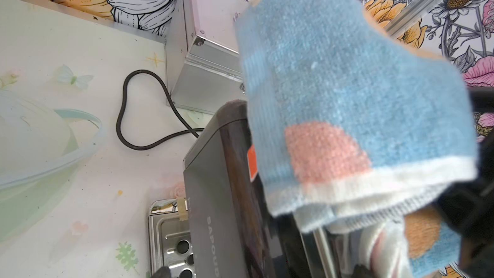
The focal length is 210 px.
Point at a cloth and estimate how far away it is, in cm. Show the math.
Pixel: (362, 152)
Edges: (240, 59), (443, 190)
Apparent size = √((443 − 240)² + (190 − 59)²) = 242 px
Physical size ≈ 9.5 cm
Depth = focal length × physical size / apparent size = 210 × 9.5 / 242 = 8.2 cm
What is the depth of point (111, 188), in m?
0.304
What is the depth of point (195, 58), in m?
0.339
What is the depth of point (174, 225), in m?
0.301
